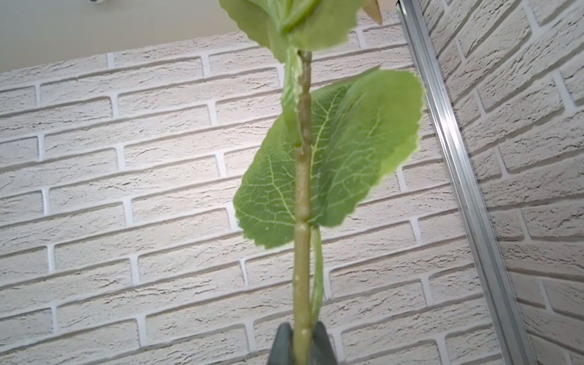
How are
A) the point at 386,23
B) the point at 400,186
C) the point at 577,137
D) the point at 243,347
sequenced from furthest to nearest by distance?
the point at 386,23, the point at 400,186, the point at 243,347, the point at 577,137

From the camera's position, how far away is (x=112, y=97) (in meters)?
0.589

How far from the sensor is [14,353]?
0.531 m

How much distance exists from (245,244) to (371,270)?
0.736 ft

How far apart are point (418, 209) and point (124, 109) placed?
0.571m

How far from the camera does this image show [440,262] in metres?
0.565

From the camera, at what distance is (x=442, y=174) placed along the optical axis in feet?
1.927

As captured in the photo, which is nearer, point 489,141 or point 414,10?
point 489,141

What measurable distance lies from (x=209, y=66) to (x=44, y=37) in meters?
0.276

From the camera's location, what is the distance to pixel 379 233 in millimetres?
569

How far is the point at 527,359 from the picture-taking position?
0.511 m

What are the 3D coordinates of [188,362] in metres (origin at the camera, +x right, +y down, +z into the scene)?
(-0.168, 0.271, 0.536)

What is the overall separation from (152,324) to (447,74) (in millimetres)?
661

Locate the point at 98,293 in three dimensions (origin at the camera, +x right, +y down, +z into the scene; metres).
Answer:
(-0.321, 0.171, 0.545)

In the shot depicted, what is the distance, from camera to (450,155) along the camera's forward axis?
0.568m

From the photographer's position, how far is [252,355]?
53.9 centimetres

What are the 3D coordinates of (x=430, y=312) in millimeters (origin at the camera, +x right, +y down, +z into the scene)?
(241, 208, 554)

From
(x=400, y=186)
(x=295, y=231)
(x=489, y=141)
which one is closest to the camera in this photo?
(x=295, y=231)

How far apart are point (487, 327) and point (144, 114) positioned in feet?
2.328

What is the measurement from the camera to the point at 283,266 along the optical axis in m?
0.558

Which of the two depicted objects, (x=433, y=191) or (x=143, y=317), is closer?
(x=143, y=317)

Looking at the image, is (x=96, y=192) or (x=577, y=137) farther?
(x=96, y=192)

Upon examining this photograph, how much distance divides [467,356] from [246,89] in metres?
0.590
